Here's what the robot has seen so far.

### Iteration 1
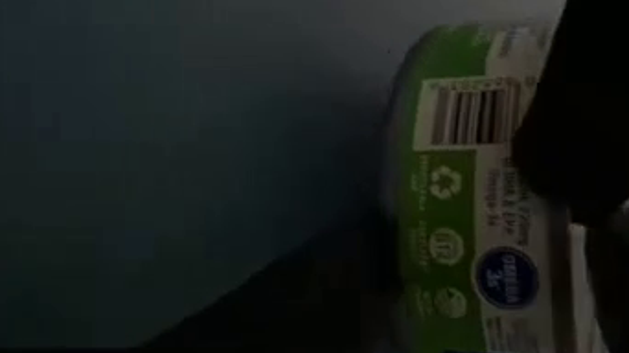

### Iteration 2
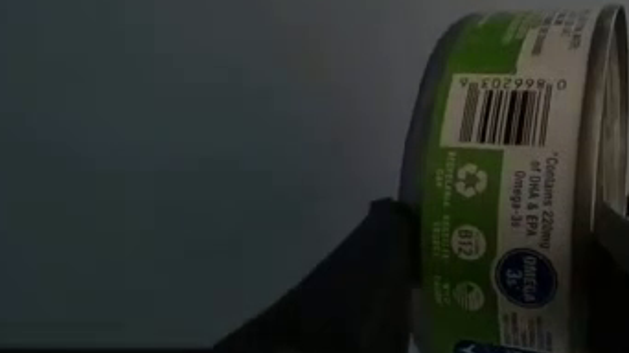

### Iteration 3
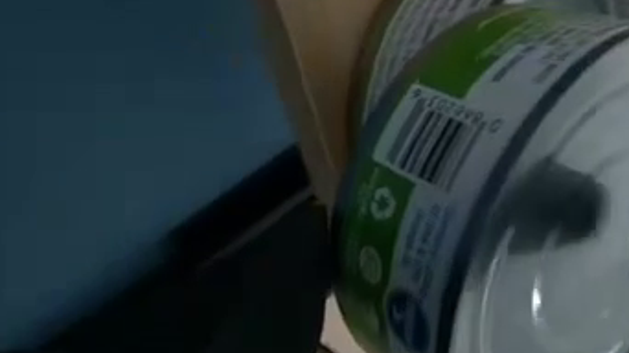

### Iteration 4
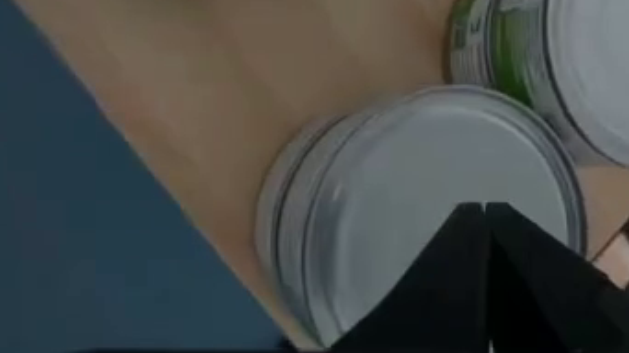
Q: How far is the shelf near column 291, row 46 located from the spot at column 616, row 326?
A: Around 6.3 in, point to point.
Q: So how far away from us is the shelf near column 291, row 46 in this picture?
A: Maybe 8.0 in.
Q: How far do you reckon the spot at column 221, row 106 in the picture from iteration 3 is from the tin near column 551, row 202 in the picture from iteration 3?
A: Roughly 8.5 in.
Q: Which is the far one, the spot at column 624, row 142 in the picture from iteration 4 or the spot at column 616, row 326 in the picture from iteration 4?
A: The more distant is the spot at column 624, row 142 in the picture from iteration 4.
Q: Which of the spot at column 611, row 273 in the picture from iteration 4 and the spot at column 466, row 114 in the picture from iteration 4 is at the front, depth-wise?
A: That's the spot at column 466, row 114 in the picture from iteration 4.
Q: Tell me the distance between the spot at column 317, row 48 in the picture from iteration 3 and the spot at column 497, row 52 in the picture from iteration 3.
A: ~1.8 in
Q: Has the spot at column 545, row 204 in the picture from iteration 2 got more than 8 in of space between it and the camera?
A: no
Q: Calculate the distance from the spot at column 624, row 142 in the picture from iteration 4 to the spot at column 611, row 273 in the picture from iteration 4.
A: They're about 4.3 in apart.
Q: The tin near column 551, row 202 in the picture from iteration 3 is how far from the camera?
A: 3.7 in.
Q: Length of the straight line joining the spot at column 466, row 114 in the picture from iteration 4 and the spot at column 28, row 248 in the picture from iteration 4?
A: That's roughly 8.1 in.
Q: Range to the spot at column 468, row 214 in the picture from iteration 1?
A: Close to 3.7 in.
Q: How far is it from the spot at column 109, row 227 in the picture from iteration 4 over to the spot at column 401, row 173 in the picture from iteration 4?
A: About 6.8 in.
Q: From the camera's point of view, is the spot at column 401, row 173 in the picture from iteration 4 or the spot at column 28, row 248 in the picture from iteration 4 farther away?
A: The spot at column 28, row 248 in the picture from iteration 4 is further.
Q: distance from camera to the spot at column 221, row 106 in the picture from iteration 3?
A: It's 11.4 in away.
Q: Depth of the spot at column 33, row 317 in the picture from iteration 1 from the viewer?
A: 3.8 in from the camera.
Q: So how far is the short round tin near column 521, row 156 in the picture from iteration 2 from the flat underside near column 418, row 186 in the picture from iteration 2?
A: About 0.7 in.
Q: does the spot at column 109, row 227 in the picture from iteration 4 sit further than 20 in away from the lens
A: no
